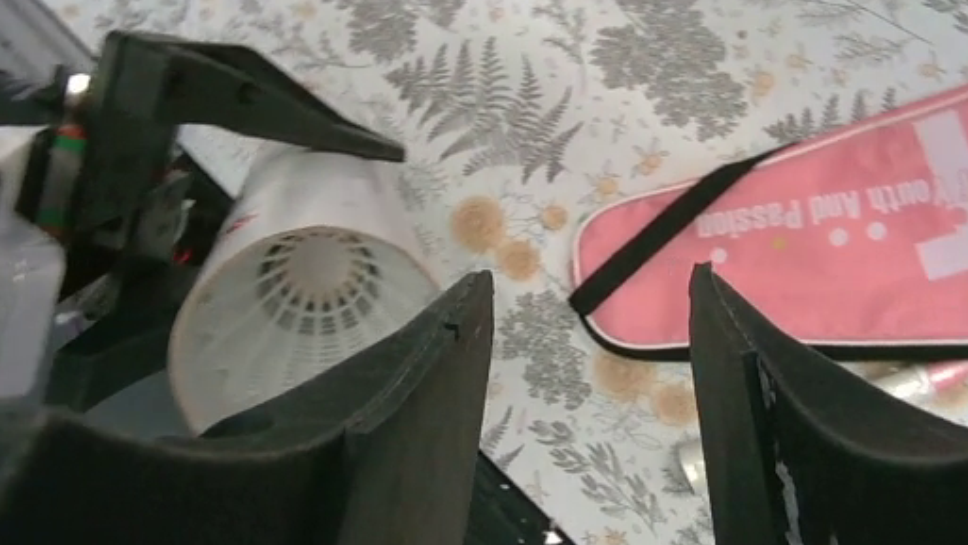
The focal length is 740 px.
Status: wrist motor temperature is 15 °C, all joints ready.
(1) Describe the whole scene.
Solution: A white surface printed with grey ferns, leaves and tan flowers fills the background. A pink pouch with a black strap and white lettering lies on the right, and a white container with a slotted base is tipped over on the left, held near a black gripper. Two more dark gripper jaws rise from the bottom edge.
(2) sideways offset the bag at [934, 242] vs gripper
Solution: 21cm right
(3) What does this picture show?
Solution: A close-up view past dark gripper jaws shows a white slotted container tipped on its side and a pink pouch on a white surface with a plant pattern.
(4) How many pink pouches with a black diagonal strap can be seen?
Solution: There is one pink pouch with a black diagonal strap.
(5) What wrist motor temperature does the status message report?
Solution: 15 °C
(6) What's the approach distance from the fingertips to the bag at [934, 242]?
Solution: Around 20cm
